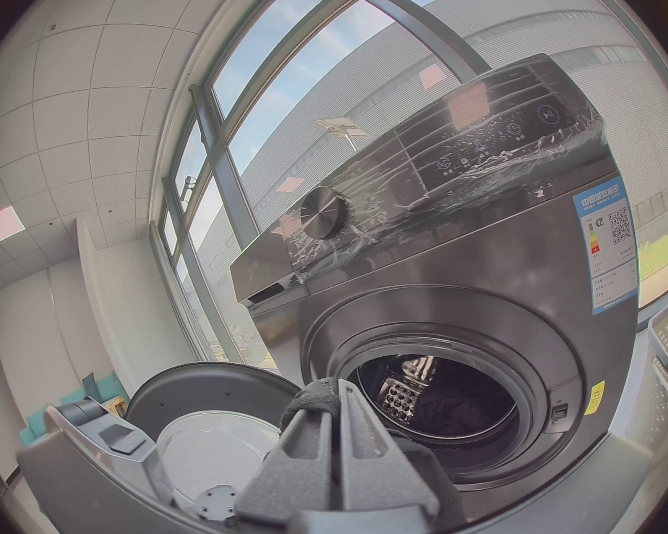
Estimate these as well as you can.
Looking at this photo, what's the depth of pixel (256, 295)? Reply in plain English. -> From the lens, pixel (256, 295) is about 0.348 metres away.
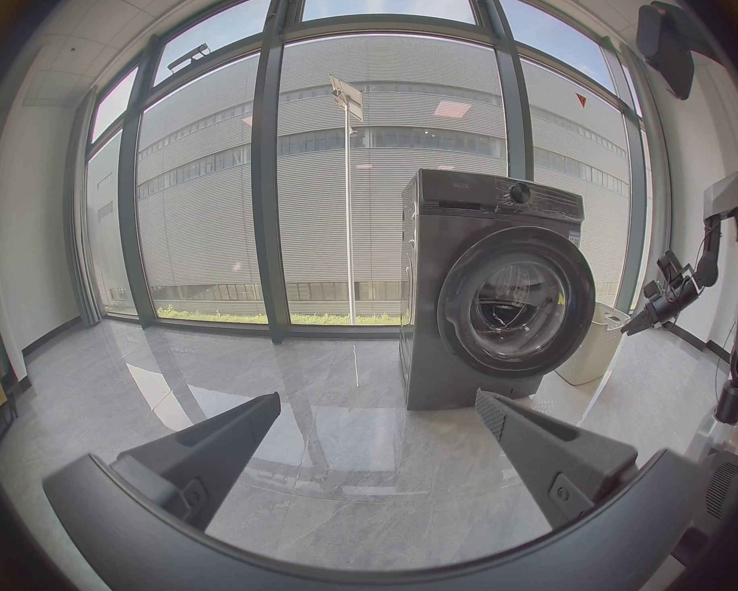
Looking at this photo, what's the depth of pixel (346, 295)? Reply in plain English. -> From the lens, pixel (346, 295) is about 1.288 metres away.
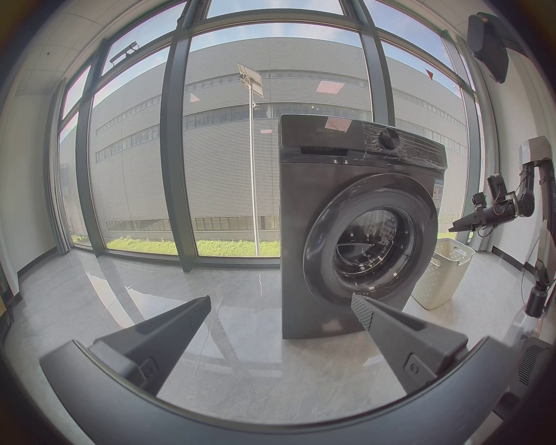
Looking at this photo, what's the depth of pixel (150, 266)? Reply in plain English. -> From the lens, pixel (150, 266) is about 1.073 metres away.
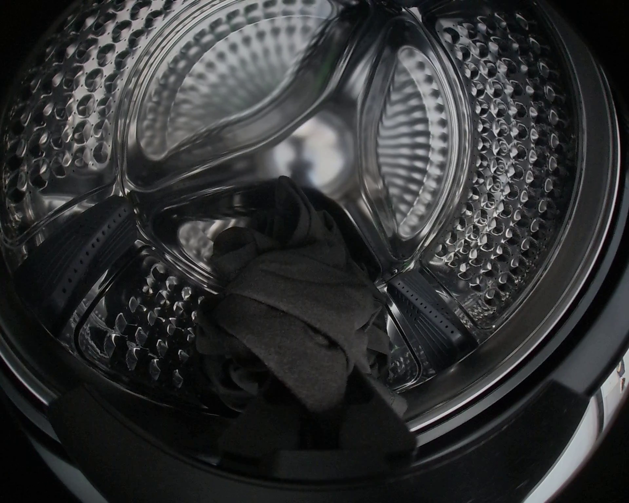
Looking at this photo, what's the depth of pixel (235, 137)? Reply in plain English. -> From the lens, pixel (235, 137) is about 0.141 metres away.
